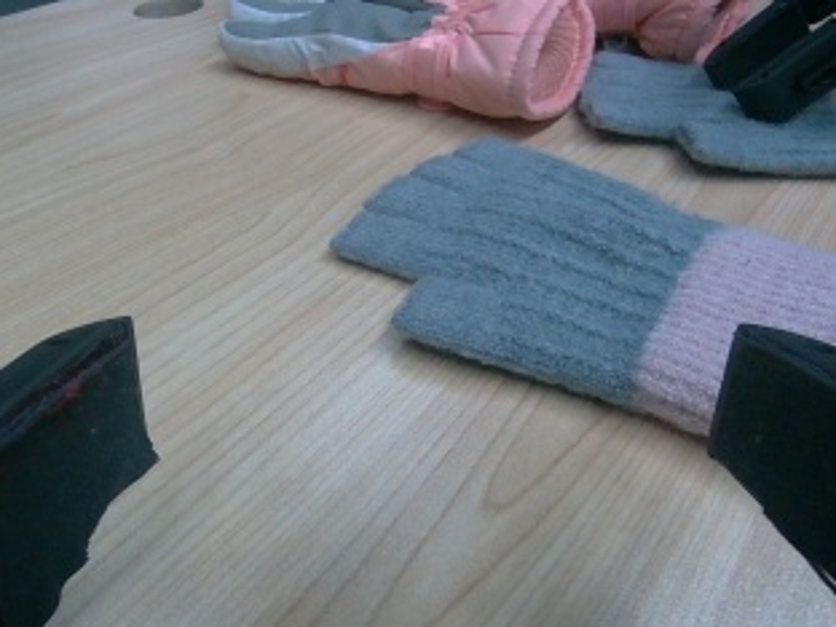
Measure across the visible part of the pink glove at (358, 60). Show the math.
Real size: about 18.2 cm
Opposite edges: (231, 60), (588, 60)
Apparent size = 588 - 231 = 357 px
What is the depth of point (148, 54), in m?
0.350
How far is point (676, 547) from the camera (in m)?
0.125
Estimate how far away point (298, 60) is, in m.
0.292
